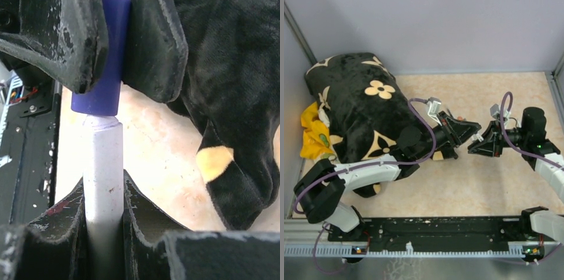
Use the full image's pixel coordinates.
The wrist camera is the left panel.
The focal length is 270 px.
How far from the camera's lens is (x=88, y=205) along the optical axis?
0.085m

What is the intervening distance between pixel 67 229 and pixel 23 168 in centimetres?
42.1

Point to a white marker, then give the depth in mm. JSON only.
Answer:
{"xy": [104, 162], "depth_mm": 79}

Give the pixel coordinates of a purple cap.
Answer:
(106, 80)

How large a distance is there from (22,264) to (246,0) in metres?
0.309

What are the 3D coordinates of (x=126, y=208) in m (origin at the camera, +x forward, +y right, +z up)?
(0.094, -0.005, -0.024)

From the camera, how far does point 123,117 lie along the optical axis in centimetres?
46.3

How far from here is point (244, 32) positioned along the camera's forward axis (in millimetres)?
273

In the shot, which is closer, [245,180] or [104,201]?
[104,201]

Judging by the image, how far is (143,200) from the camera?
10.2 centimetres

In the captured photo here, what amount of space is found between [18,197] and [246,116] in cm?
35.0

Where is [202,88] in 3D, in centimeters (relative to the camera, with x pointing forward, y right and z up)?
(31.6, 6.9, 5.9)

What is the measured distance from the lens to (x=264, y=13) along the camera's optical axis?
271 millimetres

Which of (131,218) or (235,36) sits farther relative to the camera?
(235,36)

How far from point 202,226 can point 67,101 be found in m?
0.340

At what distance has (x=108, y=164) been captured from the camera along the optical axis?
79 mm

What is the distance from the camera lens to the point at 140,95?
48.1cm

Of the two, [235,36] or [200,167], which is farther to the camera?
[200,167]

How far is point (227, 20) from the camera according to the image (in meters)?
0.279
